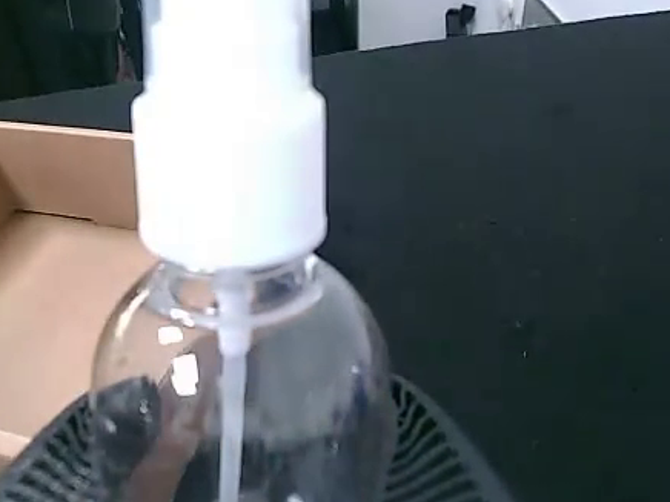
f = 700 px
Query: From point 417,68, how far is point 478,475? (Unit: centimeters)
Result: 36.1
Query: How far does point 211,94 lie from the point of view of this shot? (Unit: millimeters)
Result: 81
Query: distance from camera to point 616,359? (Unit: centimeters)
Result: 25.8
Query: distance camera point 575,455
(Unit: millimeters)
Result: 233
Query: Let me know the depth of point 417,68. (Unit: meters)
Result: 0.429
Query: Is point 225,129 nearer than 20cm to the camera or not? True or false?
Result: True.
